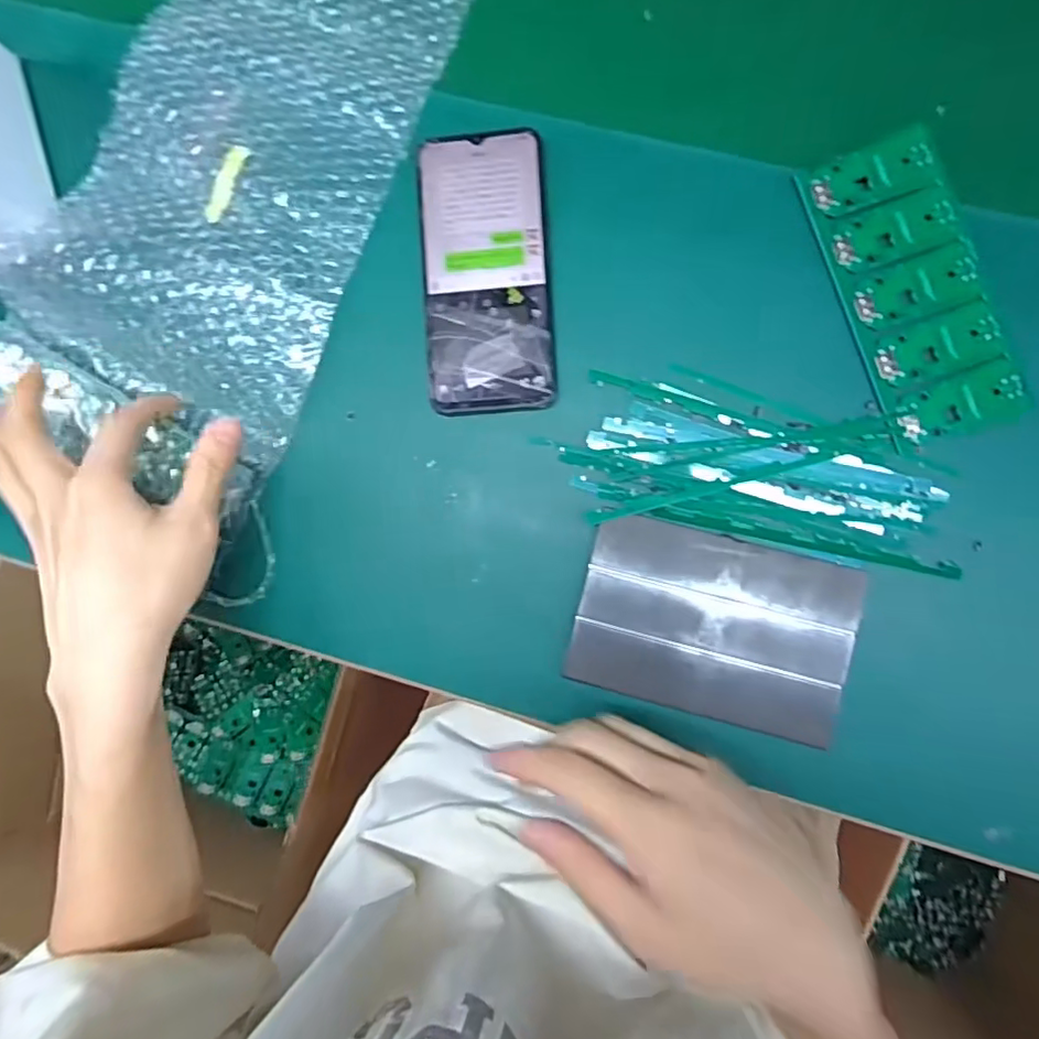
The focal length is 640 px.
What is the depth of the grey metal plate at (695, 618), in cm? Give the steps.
Edges: (582, 593), (852, 660)
True size parallel to the image plane ≈ 15.4 cm
Size in the image = sqrt((852 - 582)^2 + (660 - 593)^2) = 278 px
Distance from the camera = focal length * true size / size in the image = 640 * 15.4 / 278 = 35.5 cm
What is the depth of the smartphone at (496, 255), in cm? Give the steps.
Edges: (476, 135), (494, 412)
True size parallel to the image plane ≈ 16.1 cm
Size in the image = sqrt((494 - 476)^2 + (412 - 135)^2) = 278 px
Distance from the camera = focal length * true size / size in the image = 640 * 16.1 / 278 = 37.1 cm
